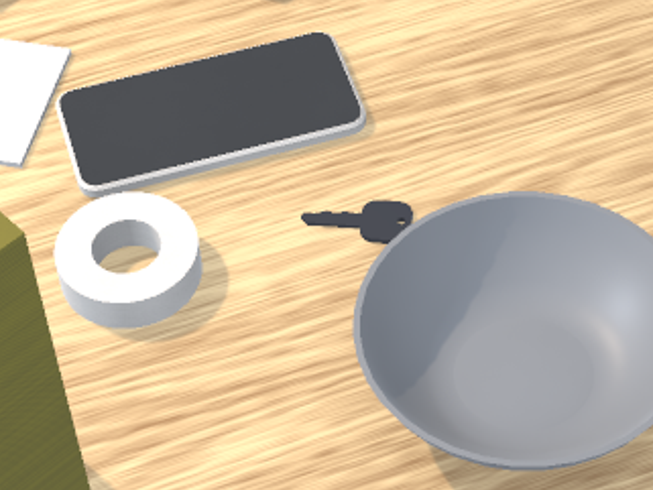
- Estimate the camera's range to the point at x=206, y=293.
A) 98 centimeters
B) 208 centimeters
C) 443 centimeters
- A
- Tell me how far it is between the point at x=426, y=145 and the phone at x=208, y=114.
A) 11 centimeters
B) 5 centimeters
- A
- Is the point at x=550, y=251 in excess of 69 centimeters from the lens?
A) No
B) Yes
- B
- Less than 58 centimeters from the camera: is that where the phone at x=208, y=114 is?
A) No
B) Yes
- A
